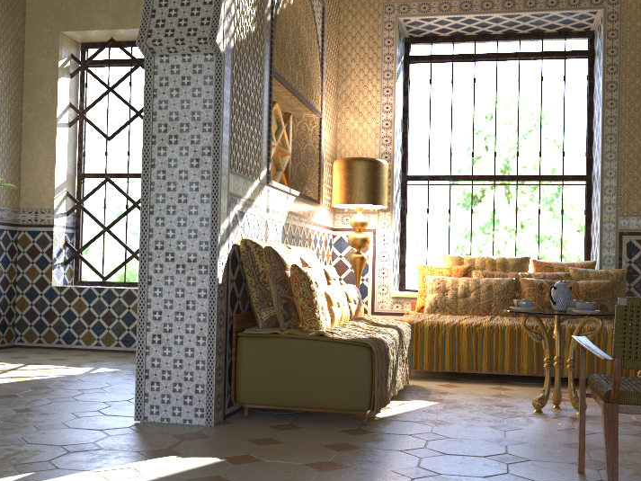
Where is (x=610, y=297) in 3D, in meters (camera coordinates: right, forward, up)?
(3.68, 10.04, -0.72)

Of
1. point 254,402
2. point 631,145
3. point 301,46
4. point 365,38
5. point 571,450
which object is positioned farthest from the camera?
point 365,38

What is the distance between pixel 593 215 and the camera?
449 inches

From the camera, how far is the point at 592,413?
7.66m

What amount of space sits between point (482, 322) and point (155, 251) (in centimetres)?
466

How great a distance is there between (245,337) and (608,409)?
3250mm

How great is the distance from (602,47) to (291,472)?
8106mm

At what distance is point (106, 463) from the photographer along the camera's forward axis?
5.27 m

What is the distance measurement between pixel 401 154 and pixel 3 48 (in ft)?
20.5

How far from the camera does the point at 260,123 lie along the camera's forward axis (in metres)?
7.82

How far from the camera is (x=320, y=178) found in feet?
34.3

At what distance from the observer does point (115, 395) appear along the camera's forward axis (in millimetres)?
8096

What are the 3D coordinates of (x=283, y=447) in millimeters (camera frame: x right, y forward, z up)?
(-273, 5875, -1533)

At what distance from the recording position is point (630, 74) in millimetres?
10748

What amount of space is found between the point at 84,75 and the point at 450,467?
10.0 m

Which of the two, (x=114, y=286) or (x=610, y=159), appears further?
(x=114, y=286)

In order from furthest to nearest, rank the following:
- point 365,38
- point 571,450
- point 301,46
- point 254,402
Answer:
point 365,38, point 301,46, point 254,402, point 571,450

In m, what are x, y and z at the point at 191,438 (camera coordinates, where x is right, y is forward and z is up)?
(-1.00, 6.12, -1.53)

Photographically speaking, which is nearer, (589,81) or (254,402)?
(254,402)

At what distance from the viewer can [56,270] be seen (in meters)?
12.5

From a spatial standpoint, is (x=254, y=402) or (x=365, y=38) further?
(x=365, y=38)

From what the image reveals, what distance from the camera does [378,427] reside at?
670 cm

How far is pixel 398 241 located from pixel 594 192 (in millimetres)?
2903
